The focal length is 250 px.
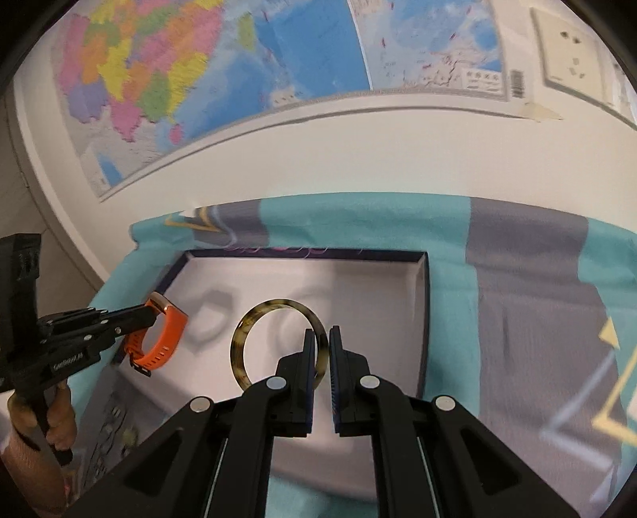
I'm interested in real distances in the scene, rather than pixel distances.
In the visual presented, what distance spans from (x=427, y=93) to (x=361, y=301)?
20.4 centimetres

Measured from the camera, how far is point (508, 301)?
164 mm

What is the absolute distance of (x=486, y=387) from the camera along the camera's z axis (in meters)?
0.13

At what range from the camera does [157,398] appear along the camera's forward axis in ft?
0.60

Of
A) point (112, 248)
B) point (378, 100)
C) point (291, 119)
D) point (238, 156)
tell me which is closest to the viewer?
point (378, 100)

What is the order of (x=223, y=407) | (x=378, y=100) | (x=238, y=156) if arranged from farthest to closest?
(x=238, y=156)
(x=378, y=100)
(x=223, y=407)

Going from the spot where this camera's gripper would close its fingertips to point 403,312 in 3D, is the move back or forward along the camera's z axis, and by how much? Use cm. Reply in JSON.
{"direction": "forward", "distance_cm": 6.3}

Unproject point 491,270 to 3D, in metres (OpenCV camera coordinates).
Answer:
(0.163, -0.005, 0.191)

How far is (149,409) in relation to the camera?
0.18 metres

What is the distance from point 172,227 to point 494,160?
51.0 cm

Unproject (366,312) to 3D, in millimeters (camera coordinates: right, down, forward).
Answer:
(39, 31, 201)

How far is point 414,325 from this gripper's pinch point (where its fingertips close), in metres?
0.09

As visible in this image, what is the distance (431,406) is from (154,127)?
17.87 inches

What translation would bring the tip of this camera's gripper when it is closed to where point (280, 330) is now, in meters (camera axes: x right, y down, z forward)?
(-0.037, 0.012, 0.082)

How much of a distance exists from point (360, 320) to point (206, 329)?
157 mm

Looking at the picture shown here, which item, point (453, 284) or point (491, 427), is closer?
point (491, 427)

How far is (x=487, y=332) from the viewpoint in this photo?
0.512 feet

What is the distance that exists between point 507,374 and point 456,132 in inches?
8.45

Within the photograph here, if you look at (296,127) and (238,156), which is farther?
(238,156)

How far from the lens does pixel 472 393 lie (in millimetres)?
131

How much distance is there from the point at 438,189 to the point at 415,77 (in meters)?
0.12

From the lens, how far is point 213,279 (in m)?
0.28

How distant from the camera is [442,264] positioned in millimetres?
211

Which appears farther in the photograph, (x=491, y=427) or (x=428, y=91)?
(x=428, y=91)

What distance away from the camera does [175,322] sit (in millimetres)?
145

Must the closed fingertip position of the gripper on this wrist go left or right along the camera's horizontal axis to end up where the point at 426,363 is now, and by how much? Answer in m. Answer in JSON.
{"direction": "right", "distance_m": 0.063}

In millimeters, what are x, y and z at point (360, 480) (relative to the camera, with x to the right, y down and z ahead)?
(25, 129, 112)
